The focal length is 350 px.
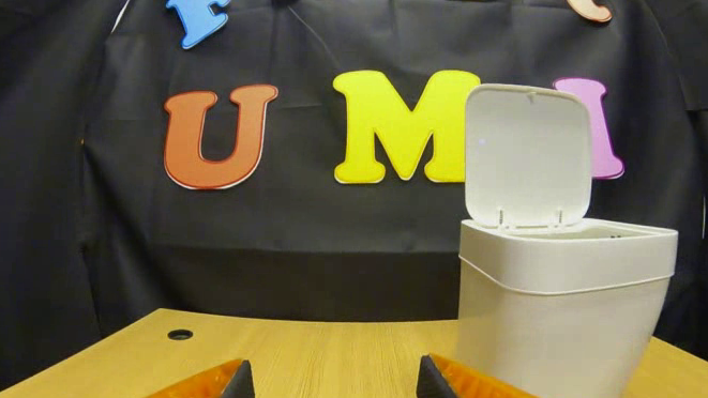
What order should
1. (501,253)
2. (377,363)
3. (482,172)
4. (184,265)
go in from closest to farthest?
(501,253) < (482,172) < (377,363) < (184,265)

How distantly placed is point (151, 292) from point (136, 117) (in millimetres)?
497

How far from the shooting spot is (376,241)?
2.227 ft

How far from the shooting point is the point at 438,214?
69.2cm

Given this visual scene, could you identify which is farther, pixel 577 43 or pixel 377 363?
pixel 577 43

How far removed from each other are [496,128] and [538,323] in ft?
0.833

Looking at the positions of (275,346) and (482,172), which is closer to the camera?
(482,172)

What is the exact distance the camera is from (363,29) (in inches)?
29.52

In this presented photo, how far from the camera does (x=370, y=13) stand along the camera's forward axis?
757mm

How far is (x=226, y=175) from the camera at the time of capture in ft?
2.327

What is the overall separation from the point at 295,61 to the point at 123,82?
1.524 feet

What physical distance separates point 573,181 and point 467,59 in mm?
510

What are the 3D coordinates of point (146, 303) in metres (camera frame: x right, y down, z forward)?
(-0.502, 0.280, 0.683)

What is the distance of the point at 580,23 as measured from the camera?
27.22 inches

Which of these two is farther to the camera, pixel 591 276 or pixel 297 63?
pixel 297 63

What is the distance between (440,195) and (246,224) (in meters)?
0.412

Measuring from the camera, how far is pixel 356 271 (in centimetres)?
67.5

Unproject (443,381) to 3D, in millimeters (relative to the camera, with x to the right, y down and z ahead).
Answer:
(37, 80, 113)

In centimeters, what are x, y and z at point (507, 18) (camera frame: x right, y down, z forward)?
(41.2, -55.2, 73.2)

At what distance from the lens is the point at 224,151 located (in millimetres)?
719

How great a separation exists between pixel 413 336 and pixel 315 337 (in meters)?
0.186

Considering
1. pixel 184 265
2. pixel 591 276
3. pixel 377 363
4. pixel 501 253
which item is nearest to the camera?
pixel 591 276

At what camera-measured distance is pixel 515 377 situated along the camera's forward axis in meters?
0.217
